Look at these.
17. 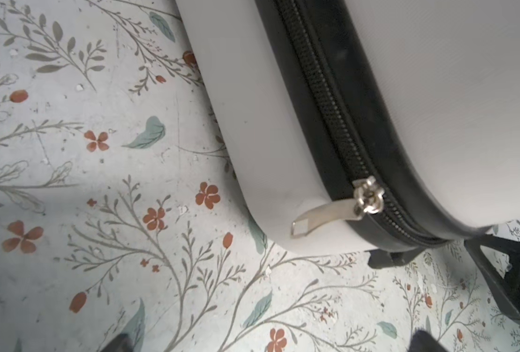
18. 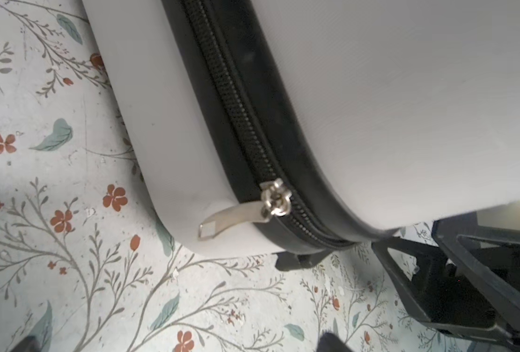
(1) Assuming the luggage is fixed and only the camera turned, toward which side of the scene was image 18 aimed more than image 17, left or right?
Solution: Right
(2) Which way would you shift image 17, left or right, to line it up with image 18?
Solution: Left
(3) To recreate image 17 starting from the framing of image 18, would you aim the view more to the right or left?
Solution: Left
